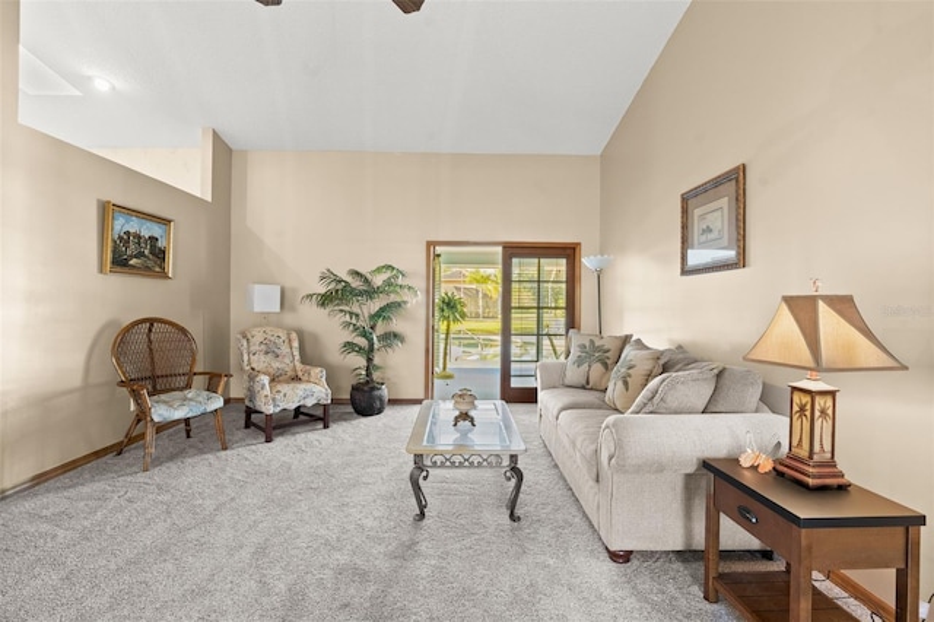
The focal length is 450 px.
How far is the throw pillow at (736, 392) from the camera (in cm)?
227.0
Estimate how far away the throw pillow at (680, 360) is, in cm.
299.1
